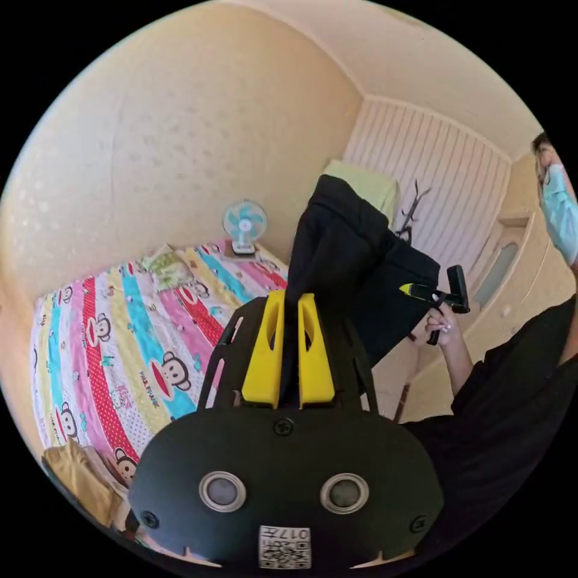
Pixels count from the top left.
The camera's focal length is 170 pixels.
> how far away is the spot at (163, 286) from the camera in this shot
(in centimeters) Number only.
81.0
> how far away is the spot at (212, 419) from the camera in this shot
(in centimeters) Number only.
4.6
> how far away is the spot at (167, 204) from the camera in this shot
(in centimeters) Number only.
86.0
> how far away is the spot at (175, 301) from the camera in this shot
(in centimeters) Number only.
78.3
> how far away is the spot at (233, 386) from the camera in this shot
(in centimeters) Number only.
6.2
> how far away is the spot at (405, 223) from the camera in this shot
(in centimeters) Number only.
145.8
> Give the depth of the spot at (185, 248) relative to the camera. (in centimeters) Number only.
115.6
